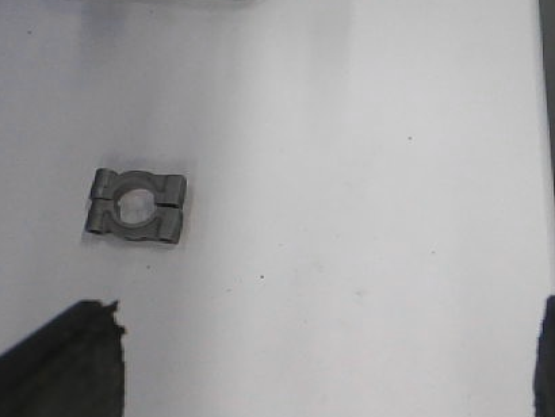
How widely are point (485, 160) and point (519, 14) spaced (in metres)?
0.108

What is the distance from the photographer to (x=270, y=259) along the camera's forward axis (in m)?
0.377

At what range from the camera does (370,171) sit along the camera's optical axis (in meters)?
0.391

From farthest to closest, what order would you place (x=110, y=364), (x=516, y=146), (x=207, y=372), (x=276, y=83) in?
(x=276, y=83) > (x=516, y=146) > (x=207, y=372) > (x=110, y=364)

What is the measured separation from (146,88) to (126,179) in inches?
2.63

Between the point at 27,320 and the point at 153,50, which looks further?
the point at 153,50

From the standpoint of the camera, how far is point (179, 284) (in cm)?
37.6

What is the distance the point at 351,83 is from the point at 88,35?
0.175 meters

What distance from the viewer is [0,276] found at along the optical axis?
1.271 feet

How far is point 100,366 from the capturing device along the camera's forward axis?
0.099 m

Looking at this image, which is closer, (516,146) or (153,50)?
(516,146)

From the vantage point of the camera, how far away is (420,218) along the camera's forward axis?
378 mm

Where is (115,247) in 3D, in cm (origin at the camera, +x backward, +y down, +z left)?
(-38.8, 2.2, 9.2)

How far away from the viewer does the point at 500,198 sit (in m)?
0.378

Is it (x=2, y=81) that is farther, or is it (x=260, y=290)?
(x=2, y=81)

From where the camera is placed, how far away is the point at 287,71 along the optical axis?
42.0cm

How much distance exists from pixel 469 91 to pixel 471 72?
14mm

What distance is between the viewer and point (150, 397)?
0.357 meters

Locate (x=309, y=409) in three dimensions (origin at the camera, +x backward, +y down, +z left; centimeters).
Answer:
(-34.7, 10.4, -1.7)

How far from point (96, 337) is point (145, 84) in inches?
13.56

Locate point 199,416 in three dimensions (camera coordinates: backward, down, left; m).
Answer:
(-0.351, 0.107, 0.040)

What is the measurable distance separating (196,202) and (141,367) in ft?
0.316

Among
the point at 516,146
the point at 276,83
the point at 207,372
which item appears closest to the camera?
the point at 207,372
